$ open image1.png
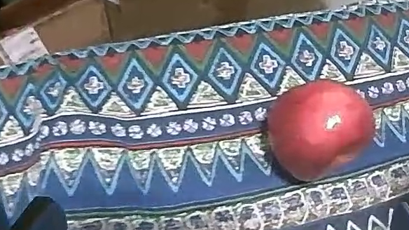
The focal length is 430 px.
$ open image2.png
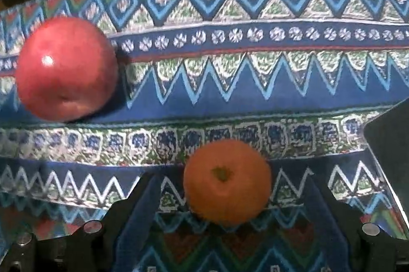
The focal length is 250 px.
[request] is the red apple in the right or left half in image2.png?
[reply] Left
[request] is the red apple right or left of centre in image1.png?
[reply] Right
